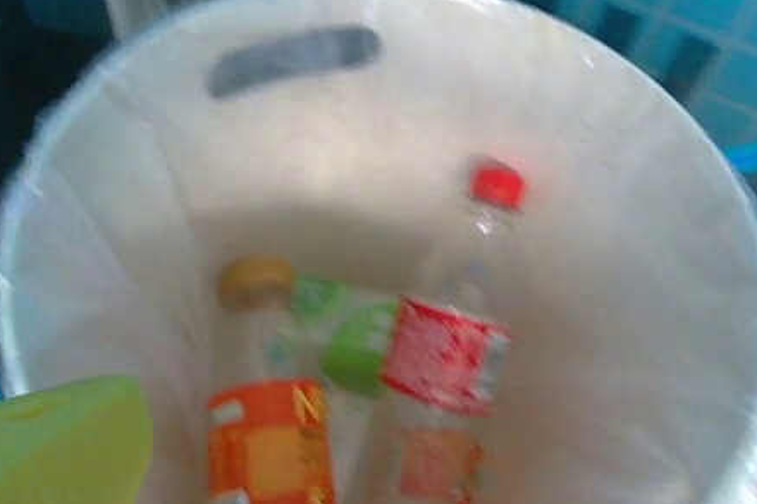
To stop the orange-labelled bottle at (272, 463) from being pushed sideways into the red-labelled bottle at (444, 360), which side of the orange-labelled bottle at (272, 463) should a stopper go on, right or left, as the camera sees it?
right
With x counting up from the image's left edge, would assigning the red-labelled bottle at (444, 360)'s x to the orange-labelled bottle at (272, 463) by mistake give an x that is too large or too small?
too large
